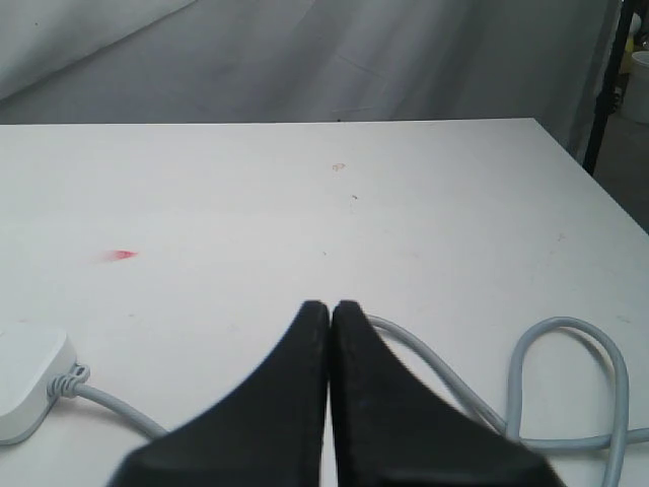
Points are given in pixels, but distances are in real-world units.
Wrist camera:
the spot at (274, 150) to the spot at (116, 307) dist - 294 millimeters
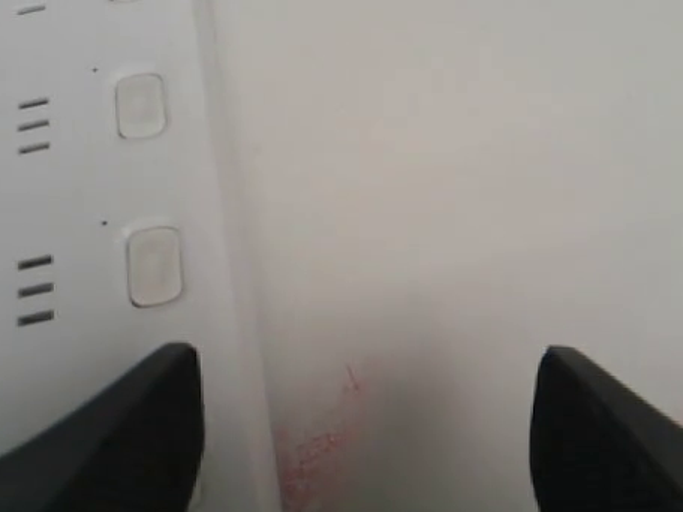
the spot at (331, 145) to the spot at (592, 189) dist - 69 millimeters
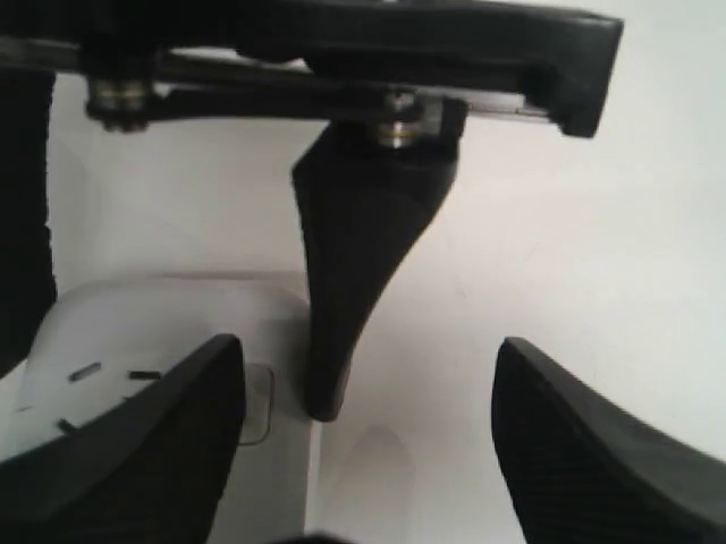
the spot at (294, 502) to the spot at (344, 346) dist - 42 millimeters
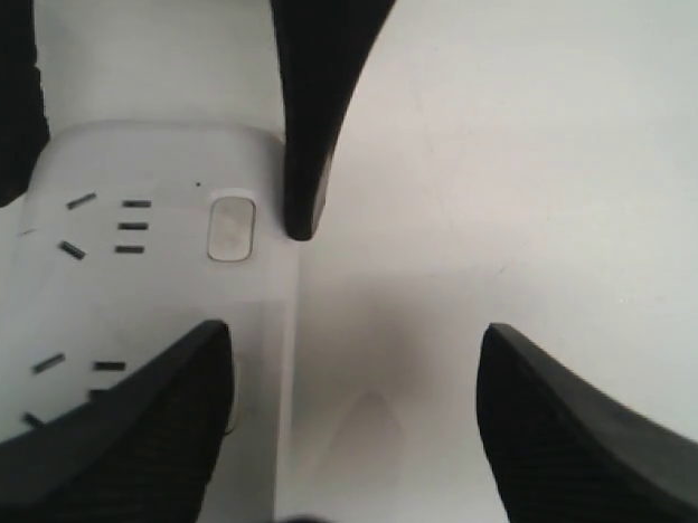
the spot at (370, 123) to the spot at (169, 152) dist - 68 millimeters
